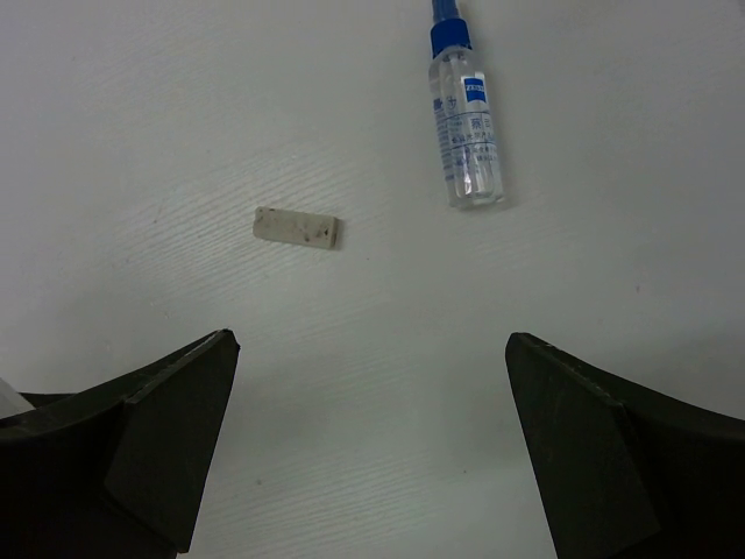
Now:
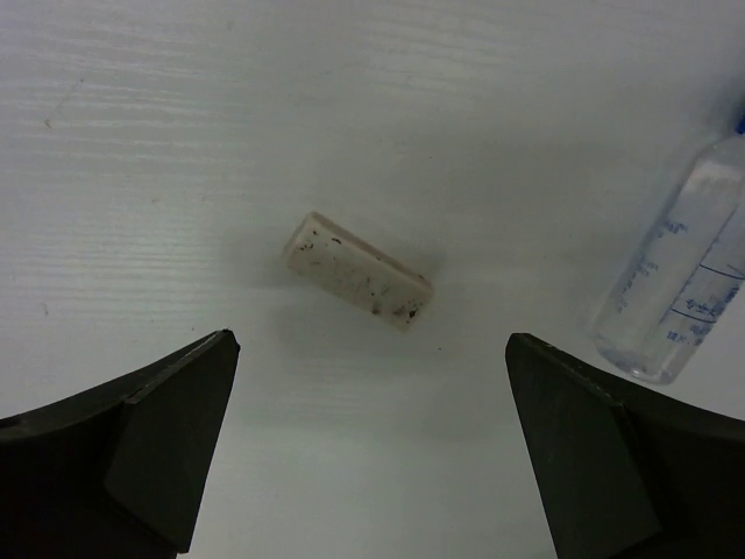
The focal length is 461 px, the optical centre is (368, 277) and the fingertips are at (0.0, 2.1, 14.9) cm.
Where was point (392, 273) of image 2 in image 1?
[307, 215]
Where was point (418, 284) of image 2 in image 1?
[322, 215]
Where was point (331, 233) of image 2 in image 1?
[269, 208]
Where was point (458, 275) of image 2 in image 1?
[353, 208]
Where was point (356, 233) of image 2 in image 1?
[284, 208]
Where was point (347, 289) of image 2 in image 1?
[287, 233]
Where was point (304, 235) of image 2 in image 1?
[257, 215]
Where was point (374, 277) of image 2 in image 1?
[297, 220]
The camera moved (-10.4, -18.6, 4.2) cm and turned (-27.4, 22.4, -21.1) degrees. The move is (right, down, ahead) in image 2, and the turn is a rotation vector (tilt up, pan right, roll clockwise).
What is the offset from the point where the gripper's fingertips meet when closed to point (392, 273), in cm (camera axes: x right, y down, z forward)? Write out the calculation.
Match in image 1: (307, 215)
Lens distortion: small
With the camera's turn undone = (307, 215) rotated by (27.4, -22.4, 21.1) degrees = (153, -146)
Disparity in y = -146 - 273 = -419 px
Pixels from centre = -146 - 277 = -423 px
Depth = (focal length * move down - pixels from centre * move ahead) / disparity = (461 * (-18.6) - (-423) * 4.2) / (-419) = (-8574.6 - (-1776.6)) / (-419) = -6798 / (-419) = 16.2 cm
Right of the camera = (x - centre x) * depth / focal length = (392 - 368) * 16.2 / 461 = 0.8 cm
Down from the camera = (y - centre y) * depth / focal length = (273 - 277) * 16.2 / 461 = -0.1 cm
Offset = (right, down, depth) - fingertips = (0.8, -0.1, 16.2) - (0.0, 2.1, 14.9) = (0.8, -2.2, 1.3) cm
Would the fingertips close on that exact spot? no
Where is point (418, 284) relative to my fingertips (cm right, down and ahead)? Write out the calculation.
Match in image 1: (322, 215)
Lens distortion: small
With the camera's turn undone = (322, 215) rotated by (27.4, -22.4, 21.1) degrees = (175, -133)
Disparity in y = -133 - 284 = -417 px
Pixels from centre = -133 - 277 = -410 px
Depth = (focal length * move down - pixels from centre * move ahead) / disparity = (461 * (-18.6) - (-410) * 4.2) / (-417) = (-8574.6 - (-1722)) / (-417) = -6852.6 / (-417) = 16.4 cm
Right of the camera = (x - centre x) * depth / focal length = (418 - 368) * 16.4 / 461 = 1.8 cm
Down from the camera = (y - centre y) * depth / focal length = (284 - 277) * 16.4 / 461 = 0.2 cm
Offset = (right, down, depth) - fingertips = (1.8, 0.2, 16.4) - (0.0, 2.1, 14.9) = (1.8, -1.9, 1.5) cm
Would the fingertips close on that exact spot? no
